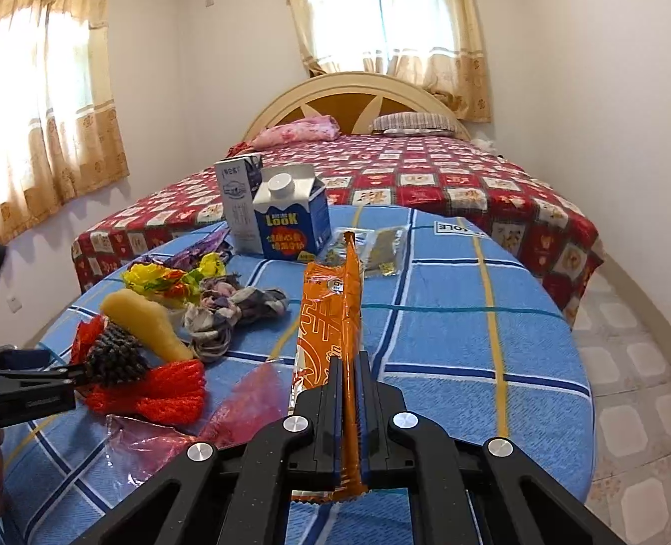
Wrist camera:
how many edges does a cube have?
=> 12 edges
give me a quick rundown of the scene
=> A gripper is over a table with a blue striped cloth, with an orange wrapper at its jaws. Cartons, clear packets, crumpled fabric and other odds and ends are spread around the table. Behind it is a bedroom with a large bed and curtained windows.
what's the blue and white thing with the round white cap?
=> It's a carton with a screw cap.
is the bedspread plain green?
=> No, it's red with a patterned design.
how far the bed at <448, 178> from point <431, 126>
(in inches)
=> Roughly 62 inches
